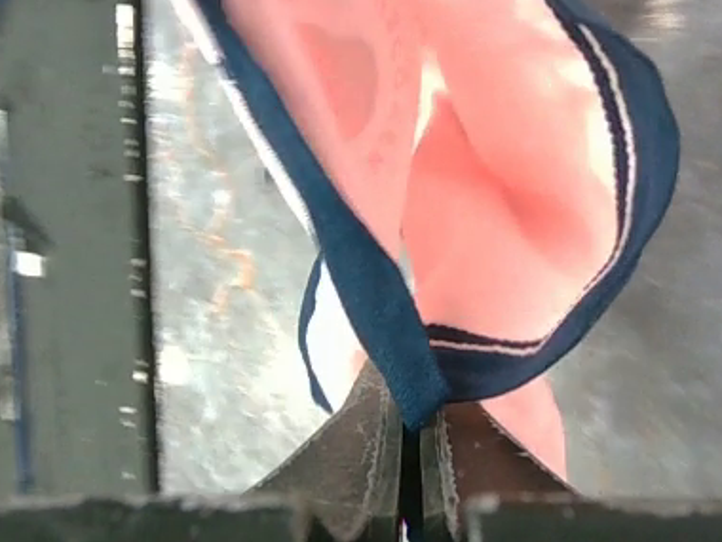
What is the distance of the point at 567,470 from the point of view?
235mm

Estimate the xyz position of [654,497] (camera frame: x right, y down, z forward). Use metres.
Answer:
(0.091, 0.070, 0.225)

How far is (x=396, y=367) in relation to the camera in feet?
0.340

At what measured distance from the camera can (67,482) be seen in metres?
0.312

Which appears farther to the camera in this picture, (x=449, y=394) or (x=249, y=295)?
(x=249, y=295)

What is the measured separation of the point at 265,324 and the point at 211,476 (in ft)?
0.208

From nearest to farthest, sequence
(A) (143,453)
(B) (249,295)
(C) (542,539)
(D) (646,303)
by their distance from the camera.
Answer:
(C) (542,539) < (D) (646,303) < (B) (249,295) < (A) (143,453)

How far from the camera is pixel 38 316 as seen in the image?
0.313 m

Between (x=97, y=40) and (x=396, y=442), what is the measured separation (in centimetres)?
25.2

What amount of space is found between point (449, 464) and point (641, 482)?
0.544ft

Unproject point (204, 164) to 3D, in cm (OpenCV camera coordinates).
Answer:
(-5.7, -3.9, 28.1)

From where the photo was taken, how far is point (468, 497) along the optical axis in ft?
0.245

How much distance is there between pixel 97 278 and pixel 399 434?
231 millimetres

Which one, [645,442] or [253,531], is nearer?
[253,531]

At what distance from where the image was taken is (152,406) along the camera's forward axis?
0.295 m

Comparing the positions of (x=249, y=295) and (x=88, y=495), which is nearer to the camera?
(x=249, y=295)

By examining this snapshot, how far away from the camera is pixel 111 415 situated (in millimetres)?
303

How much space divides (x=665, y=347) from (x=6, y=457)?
10.48 inches

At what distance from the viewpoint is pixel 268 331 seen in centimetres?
27.4

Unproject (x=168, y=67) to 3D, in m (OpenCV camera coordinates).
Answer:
(-0.072, -0.076, 0.284)

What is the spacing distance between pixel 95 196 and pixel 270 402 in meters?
0.107

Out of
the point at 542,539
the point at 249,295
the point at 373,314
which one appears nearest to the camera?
the point at 542,539

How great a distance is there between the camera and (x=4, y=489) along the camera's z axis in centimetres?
32.4
